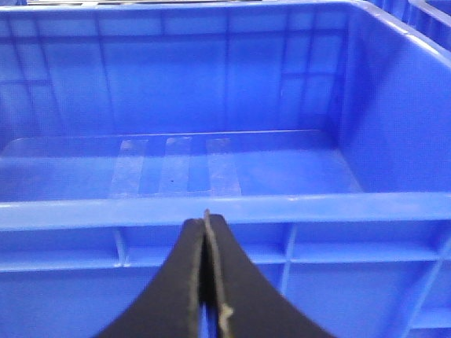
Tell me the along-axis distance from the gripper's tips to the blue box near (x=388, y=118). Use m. 0.205
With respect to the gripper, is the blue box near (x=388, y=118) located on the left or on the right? right
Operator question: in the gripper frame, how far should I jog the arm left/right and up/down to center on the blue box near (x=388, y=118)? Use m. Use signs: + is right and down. 0.156, 0.024
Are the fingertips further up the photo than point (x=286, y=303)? yes
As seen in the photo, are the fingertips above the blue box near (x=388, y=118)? no
